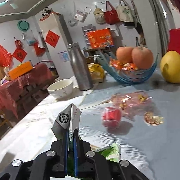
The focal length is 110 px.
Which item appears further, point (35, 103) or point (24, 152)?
point (35, 103)

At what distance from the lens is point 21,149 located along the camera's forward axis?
0.730 ft

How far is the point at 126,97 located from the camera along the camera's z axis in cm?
27.7

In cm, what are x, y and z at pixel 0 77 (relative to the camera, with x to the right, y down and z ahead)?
(-184.2, -33.4, 172.6)

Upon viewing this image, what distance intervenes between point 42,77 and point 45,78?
2.50 inches

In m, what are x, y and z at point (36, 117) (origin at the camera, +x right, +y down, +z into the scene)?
(-0.195, 0.099, 0.360)

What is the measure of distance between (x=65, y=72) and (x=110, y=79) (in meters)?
2.240

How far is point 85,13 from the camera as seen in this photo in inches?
78.41

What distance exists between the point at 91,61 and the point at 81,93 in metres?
1.778

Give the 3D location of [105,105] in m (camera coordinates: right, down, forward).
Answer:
(0.045, 0.046, 0.326)

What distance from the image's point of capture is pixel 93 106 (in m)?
0.336

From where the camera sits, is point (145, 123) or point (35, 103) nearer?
point (145, 123)

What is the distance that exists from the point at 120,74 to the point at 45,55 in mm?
2866

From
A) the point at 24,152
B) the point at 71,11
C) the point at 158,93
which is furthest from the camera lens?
the point at 71,11

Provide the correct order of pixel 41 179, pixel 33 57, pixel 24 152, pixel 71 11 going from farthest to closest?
1. pixel 33 57
2. pixel 71 11
3. pixel 24 152
4. pixel 41 179

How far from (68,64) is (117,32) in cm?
130.5

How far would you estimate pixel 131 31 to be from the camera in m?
1.901

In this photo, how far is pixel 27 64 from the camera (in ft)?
4.709

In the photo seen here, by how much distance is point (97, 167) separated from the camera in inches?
2.23

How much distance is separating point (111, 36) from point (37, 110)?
184.4 cm

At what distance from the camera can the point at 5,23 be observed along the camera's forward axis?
1.706 meters

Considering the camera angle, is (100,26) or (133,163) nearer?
(133,163)

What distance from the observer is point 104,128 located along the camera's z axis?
24.6cm
